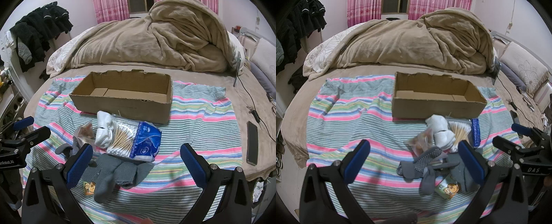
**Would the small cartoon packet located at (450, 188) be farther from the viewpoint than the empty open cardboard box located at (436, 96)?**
No.

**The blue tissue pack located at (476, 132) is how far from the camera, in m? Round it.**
About 0.22 meters.

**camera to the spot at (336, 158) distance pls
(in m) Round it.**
About 0.16 meters.

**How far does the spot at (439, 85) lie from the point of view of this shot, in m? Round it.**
About 0.33 meters.

